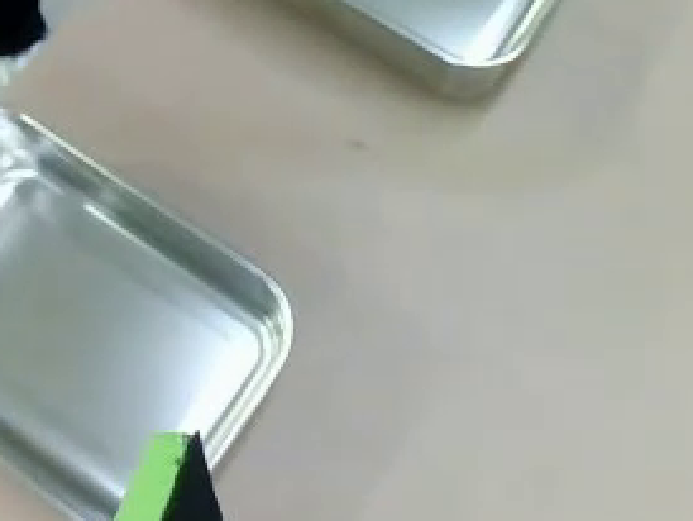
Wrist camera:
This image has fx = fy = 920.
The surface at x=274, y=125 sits 45 cm from the camera.
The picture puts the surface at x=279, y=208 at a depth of 44 cm.
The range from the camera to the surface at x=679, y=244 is 45 cm.
